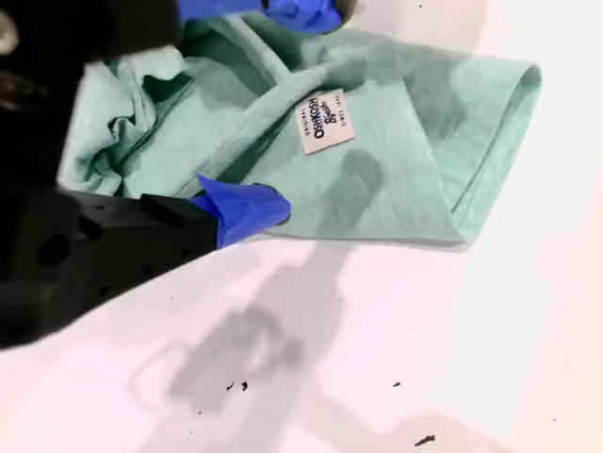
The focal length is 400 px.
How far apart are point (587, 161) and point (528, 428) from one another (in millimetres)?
87

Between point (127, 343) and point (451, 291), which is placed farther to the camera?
point (127, 343)

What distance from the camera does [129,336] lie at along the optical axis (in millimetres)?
184

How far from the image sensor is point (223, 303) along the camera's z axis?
0.167 metres

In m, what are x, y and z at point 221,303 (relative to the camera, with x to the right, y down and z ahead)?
(-0.041, 0.038, 0.167)

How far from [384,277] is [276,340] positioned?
0.162 feet

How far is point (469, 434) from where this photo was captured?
4.84 inches

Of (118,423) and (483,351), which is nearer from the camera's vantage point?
(483,351)

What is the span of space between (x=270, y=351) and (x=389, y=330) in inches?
1.85

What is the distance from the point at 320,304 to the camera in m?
0.150

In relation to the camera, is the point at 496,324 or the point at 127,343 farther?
the point at 127,343

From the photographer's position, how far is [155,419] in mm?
169

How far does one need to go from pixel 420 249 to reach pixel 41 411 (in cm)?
19.6

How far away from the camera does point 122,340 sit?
0.606 feet

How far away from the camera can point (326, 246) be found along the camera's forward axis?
0.501 ft

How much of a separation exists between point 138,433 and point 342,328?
0.102 meters

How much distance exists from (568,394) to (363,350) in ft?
0.197

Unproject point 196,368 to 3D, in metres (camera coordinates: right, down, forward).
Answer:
(-0.051, 0.067, 0.166)

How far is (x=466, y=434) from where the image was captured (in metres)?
0.123

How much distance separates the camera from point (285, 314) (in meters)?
0.154

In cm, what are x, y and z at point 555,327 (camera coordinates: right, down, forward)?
(6.7, 3.5, 12.0)
